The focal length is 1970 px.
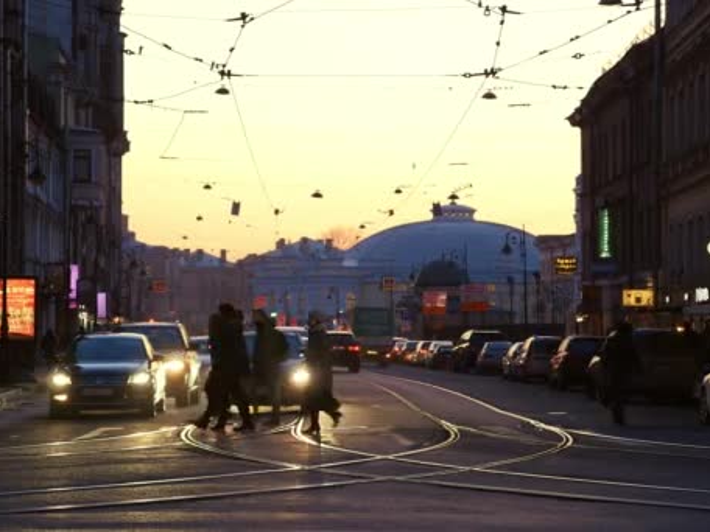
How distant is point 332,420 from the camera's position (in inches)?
1200

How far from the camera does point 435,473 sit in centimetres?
1945

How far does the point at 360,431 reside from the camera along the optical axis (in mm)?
27922

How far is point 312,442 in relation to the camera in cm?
2496

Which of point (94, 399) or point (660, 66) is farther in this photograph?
point (660, 66)

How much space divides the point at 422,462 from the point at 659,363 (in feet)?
65.8

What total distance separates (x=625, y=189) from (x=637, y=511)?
200 feet

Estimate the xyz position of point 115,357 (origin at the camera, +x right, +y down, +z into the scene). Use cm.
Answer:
(-410, 156, 3378)

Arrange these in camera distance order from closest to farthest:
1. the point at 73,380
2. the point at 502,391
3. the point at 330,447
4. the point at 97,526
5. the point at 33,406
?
the point at 97,526 → the point at 330,447 → the point at 73,380 → the point at 33,406 → the point at 502,391

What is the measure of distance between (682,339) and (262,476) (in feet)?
75.8

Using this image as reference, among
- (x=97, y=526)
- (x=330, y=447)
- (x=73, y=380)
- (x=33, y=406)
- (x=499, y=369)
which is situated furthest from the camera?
(x=499, y=369)

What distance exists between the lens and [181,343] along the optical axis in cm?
3903

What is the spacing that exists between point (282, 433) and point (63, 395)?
20.3 feet

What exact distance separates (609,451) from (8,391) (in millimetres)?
24008

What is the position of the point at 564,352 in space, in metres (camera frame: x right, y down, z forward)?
(5.40, 2.23, 50.77)

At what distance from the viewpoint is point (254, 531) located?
1372 centimetres

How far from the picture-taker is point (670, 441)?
26046 millimetres

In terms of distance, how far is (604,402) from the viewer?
121 feet

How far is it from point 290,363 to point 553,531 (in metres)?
22.3

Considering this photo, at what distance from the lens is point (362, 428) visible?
2888 centimetres

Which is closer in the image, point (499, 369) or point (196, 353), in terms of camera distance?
point (196, 353)

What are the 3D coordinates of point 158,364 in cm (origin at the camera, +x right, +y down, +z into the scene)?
(-339, 170, 3393)

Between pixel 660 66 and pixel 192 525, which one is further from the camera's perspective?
pixel 660 66
